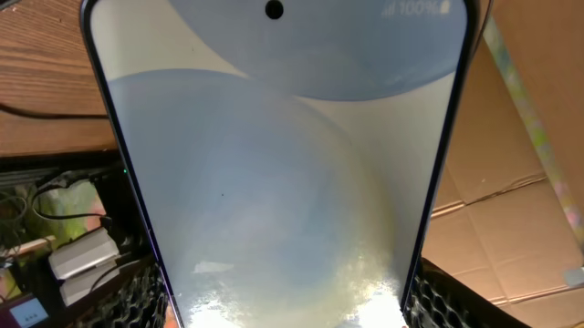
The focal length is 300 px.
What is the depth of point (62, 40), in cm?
20.8
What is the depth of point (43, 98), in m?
0.265
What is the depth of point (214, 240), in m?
0.080
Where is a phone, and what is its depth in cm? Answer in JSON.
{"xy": [280, 99], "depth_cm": 6.3}
